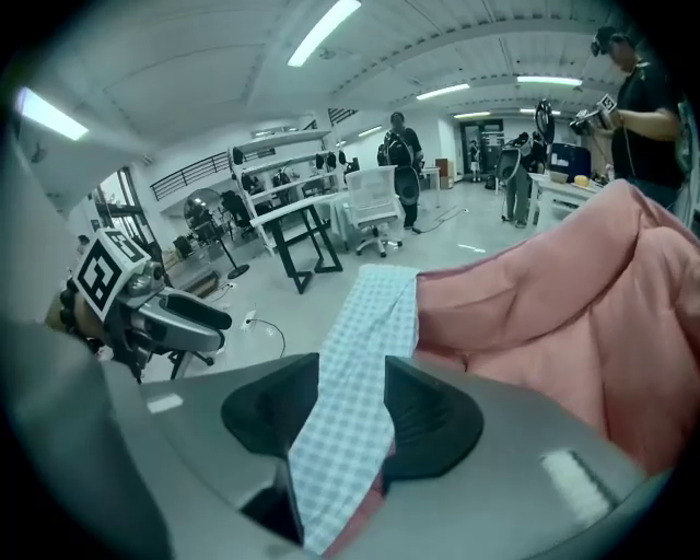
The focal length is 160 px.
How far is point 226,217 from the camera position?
2.907 m

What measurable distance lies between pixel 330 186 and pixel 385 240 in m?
2.113

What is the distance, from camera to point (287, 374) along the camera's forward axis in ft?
0.222

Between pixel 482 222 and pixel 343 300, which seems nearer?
pixel 343 300

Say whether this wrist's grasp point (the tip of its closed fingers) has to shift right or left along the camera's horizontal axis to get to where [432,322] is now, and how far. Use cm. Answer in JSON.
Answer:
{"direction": "right", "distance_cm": 20.9}

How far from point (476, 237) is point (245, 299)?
2808 millimetres

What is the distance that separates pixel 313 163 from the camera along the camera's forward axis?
2842 mm

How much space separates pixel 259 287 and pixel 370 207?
1.569 m

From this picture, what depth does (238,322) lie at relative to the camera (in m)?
1.405

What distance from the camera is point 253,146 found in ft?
6.196

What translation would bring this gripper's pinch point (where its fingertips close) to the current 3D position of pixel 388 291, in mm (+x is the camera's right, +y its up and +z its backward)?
(101, 8, -306)

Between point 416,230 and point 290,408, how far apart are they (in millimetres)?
2388

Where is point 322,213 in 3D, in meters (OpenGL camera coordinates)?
(-0.375, 0.756, -2.005)

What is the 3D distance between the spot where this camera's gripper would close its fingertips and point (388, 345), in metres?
0.229

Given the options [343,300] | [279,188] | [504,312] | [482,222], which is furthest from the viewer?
[279,188]

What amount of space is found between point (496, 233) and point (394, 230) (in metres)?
1.374

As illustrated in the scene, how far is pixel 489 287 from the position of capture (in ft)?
1.031

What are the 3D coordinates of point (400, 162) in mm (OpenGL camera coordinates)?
(620, 1407, -1819)

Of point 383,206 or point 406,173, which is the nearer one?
point 383,206

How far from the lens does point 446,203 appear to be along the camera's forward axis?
299.8cm

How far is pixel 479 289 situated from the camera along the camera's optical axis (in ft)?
1.080

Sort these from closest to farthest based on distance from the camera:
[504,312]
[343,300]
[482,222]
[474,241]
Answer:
[504,312]
[343,300]
[474,241]
[482,222]

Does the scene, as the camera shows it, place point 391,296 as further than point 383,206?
No

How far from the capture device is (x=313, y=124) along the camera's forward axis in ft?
8.871

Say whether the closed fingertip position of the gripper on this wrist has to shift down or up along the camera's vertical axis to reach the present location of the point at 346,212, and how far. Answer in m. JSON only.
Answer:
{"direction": "up", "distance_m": 0.761}

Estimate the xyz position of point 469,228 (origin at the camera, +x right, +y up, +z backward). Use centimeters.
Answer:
(160.0, 61.9, -192.8)

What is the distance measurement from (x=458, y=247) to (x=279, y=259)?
2.363 m
